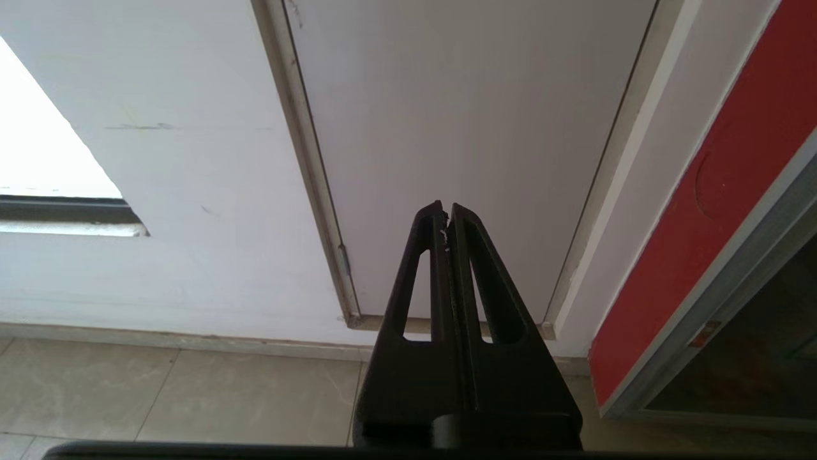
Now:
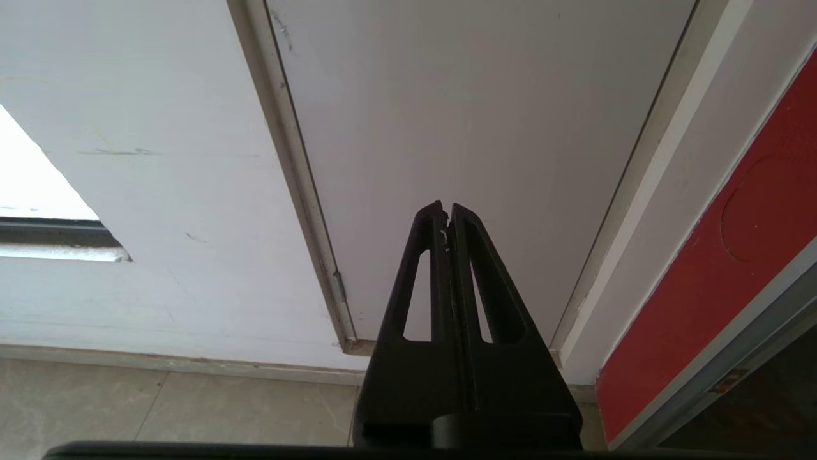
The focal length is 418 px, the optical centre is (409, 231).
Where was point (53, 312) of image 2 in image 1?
[72, 290]
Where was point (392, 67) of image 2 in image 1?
[393, 43]
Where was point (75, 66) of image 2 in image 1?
[106, 44]
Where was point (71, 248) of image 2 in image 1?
[92, 224]
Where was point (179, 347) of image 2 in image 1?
[190, 324]
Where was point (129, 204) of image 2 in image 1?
[149, 178]
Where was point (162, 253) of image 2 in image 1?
[178, 227]
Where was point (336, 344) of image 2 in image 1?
[340, 318]
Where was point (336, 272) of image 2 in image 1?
[341, 245]
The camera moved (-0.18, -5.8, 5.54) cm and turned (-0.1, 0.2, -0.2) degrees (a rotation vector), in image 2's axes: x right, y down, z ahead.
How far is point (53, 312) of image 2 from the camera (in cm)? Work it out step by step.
Match in image 1: (72, 290)
Lens distortion: small
Corrected for the turn = (72, 290) rotated by (0.1, -0.2, 0.2) degrees = (69, 288)
Disparity in y = 288 - 312 = -24 px
Pixels from centre = 288 - 231 = 57 px
Depth = (focal length * move down - pixels from centre * move ahead) / disparity = (418 * (-5.8) - 57 * 5.54) / (-24) = (-2424.4 - 315.78) / (-24) = -2740.18 / (-24) = 114.2 cm
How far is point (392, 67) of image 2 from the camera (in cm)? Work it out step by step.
Match in image 1: (393, 43)
Lens distortion: small
Corrected for the turn = (393, 43) rotated by (0.1, -0.2, 0.2) degrees = (392, 42)
Disparity in y = 42 - 67 = -25 px
Pixels from centre = 42 - 231 = -189 px
Depth = (focal length * move down - pixels from centre * move ahead) / disparity = (418 * (-5.8) - (-189) * 5.54) / (-25) = (-2424.4 - (-1047.06)) / (-25) = -1377.34 / (-25) = 55.1 cm
